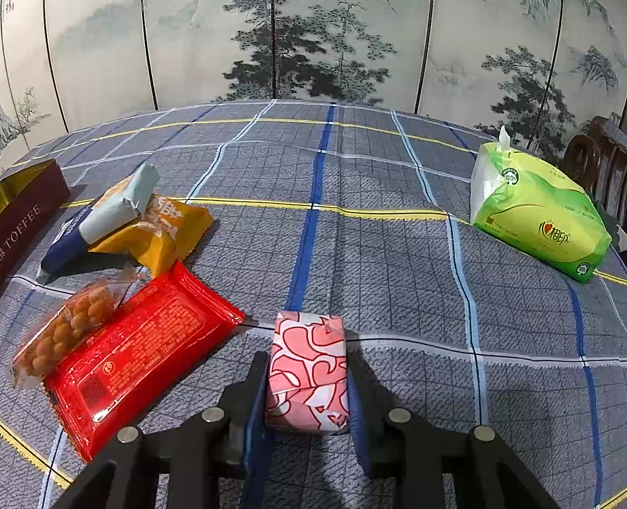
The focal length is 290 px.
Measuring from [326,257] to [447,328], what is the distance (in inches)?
3.23

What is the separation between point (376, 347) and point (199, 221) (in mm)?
135

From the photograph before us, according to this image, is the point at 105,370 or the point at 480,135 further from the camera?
the point at 480,135

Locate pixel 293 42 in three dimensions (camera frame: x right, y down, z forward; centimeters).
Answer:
(-5.4, -67.4, 71.8)

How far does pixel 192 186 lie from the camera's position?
0.23 meters

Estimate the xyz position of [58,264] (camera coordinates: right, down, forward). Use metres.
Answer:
(-0.180, 0.000, 0.143)

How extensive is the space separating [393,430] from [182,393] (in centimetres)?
9.3

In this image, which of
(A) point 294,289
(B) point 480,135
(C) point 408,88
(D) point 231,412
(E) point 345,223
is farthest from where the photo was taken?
(C) point 408,88

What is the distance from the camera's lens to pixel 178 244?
15.8 centimetres

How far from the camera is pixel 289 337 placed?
0.11 meters

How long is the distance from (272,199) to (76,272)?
0.536ft

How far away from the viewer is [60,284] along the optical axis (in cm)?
14.9

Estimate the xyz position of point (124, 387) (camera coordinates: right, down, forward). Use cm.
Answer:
(-8.3, 5.6, 9.5)

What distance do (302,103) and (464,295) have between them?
1.395 ft

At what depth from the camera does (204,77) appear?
0.81m

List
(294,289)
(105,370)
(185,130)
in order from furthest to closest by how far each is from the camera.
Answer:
(185,130) → (294,289) → (105,370)

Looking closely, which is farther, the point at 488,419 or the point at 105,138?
the point at 105,138

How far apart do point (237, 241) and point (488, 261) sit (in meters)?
0.17

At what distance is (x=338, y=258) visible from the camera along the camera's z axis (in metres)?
0.17

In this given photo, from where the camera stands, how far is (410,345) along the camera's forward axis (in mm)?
131

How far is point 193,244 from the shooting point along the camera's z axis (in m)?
0.17

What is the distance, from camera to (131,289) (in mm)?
149
